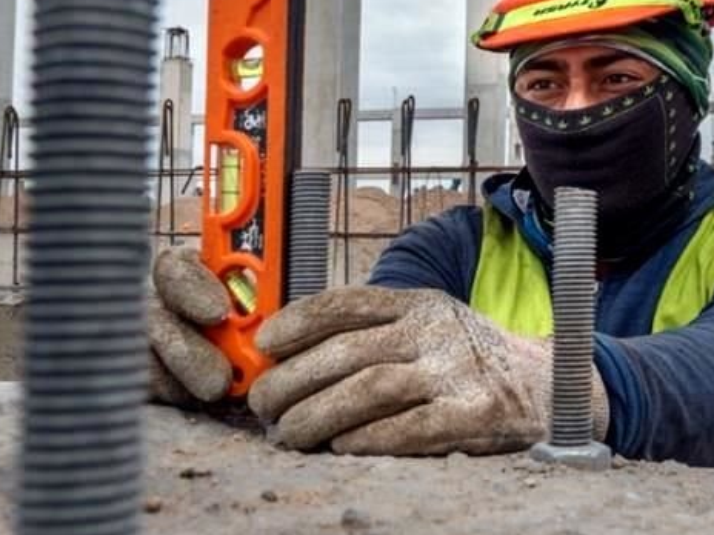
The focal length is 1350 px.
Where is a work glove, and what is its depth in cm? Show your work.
Pixel: (403, 375)
Edge pixels: (256, 345), (607, 400)
Apparent size = sqrt((607 - 256)^2 + (400 - 345)^2) = 355 px
True size: about 17.3 cm
Distance from the camera = focal length * true size / apparent size = 1350 * 17.3 / 355 = 65.8 cm
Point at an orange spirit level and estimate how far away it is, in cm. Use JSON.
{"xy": [251, 139], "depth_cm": 74.2}
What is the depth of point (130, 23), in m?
0.367
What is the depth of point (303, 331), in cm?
67.6
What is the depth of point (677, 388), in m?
0.683
